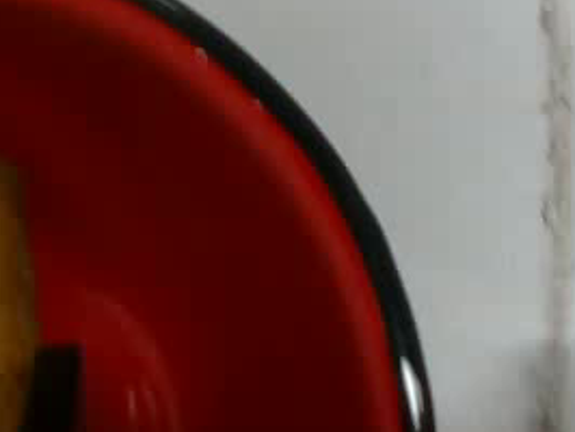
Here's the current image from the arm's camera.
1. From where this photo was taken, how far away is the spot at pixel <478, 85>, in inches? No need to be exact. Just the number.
9
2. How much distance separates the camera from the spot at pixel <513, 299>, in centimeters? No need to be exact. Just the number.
24
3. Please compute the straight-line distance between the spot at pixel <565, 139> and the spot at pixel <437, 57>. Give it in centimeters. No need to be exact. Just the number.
3
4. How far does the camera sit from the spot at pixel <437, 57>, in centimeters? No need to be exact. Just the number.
24
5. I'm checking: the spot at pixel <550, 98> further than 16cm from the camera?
Yes.
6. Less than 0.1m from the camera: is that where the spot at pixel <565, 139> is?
No.
